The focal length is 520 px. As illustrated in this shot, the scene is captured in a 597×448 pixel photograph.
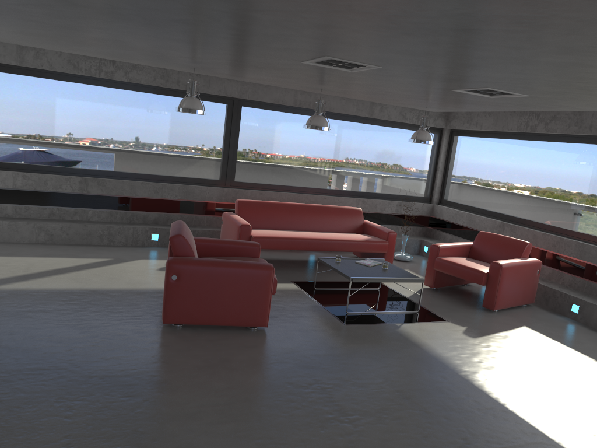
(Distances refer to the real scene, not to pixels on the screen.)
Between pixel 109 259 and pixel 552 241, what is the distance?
6389 millimetres

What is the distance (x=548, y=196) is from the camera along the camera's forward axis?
26.3ft

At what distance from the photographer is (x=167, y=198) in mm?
8341

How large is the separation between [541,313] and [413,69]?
419 cm

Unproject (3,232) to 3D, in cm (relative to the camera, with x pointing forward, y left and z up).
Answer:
(726, 415, -12)

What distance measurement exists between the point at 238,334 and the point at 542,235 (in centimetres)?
524

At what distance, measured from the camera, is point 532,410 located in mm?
4151

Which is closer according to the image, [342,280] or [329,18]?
[329,18]

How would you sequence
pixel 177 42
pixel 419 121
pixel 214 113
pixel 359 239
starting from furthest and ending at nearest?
pixel 419 121 > pixel 214 113 > pixel 359 239 > pixel 177 42

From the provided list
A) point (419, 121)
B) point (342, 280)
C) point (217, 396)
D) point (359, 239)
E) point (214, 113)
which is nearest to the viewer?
point (217, 396)

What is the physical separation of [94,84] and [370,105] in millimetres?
4656

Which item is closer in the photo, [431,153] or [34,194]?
[34,194]

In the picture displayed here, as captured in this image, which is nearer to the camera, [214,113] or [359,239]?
[359,239]

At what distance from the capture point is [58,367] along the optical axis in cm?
393

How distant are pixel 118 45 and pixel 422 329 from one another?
4453 mm

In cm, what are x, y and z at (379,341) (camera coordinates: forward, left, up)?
(525, -82, -119)

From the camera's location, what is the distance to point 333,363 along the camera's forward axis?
460 cm

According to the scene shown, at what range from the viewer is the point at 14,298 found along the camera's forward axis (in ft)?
17.1

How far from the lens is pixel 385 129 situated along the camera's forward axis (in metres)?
9.76

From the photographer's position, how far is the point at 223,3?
3028 millimetres

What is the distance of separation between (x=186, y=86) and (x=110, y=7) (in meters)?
4.67

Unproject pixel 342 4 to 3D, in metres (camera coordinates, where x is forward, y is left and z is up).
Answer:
(2.75, -0.23, 1.17)

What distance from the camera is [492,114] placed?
8943mm
